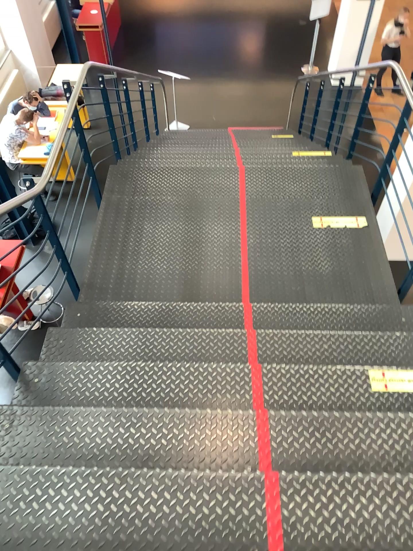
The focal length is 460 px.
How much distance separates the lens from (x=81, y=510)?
59.4 inches

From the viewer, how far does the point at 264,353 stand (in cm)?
242

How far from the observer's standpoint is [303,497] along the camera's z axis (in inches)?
60.9

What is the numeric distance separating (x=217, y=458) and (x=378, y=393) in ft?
2.73

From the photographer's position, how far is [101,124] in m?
3.98

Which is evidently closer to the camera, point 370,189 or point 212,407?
point 212,407

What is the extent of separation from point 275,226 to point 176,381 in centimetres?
171

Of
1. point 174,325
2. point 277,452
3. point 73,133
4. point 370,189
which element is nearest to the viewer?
point 277,452

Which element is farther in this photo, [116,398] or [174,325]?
[174,325]

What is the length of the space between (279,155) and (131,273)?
7.16 ft

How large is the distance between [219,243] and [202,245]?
129 mm

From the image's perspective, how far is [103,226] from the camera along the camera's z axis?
3.50 metres

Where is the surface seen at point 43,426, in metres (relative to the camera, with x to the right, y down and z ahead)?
(-0.66, 0.64, 1.87)

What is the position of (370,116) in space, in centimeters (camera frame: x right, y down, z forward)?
(136, -127, 377)

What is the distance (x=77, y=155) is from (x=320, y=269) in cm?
192

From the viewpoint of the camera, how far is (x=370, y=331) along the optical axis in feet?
8.54

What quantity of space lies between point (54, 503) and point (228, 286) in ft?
6.03

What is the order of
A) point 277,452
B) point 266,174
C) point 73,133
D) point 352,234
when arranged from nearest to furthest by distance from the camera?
point 277,452, point 73,133, point 352,234, point 266,174

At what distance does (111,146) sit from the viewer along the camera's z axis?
14.5ft

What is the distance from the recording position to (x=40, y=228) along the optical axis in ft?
8.35

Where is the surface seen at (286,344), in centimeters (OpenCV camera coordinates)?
(44, 41, 249)

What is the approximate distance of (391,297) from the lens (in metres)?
3.02
